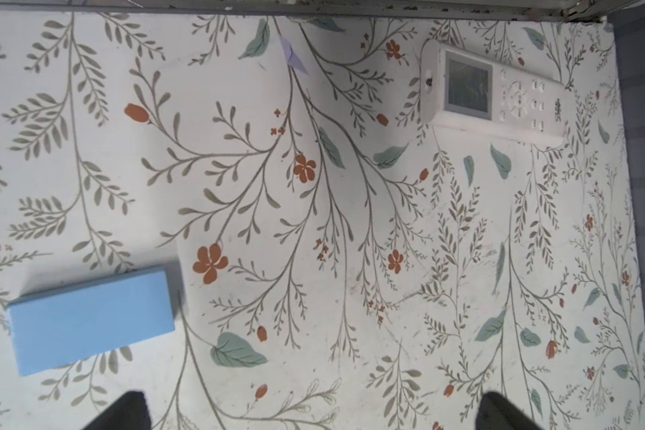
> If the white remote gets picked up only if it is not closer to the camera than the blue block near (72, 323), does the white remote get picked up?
yes
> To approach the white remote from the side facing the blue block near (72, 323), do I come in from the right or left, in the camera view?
left
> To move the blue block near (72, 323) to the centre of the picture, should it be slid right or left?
right
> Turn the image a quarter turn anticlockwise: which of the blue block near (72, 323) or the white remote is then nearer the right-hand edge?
the blue block
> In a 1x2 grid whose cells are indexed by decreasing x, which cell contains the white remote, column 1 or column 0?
column 0
